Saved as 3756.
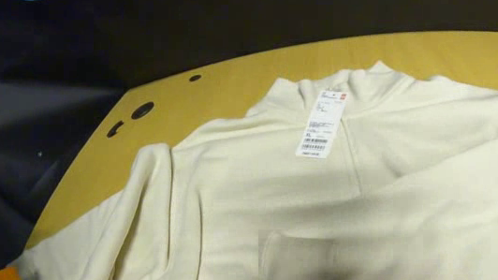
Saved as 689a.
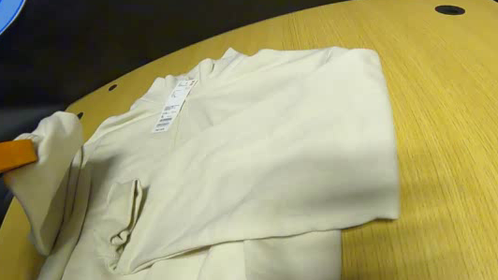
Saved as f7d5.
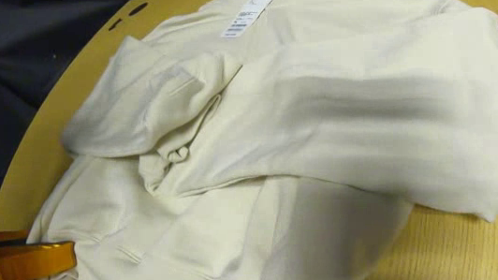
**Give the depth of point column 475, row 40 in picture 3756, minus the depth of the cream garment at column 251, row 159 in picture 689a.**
0.131 m

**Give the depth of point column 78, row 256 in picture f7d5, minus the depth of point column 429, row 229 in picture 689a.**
0.071 m

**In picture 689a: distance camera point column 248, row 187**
around 0.258 m

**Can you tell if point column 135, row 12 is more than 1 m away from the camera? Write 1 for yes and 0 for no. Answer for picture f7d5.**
0

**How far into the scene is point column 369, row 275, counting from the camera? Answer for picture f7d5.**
around 0.157 m

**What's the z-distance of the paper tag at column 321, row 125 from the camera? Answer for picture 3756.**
around 0.357 m

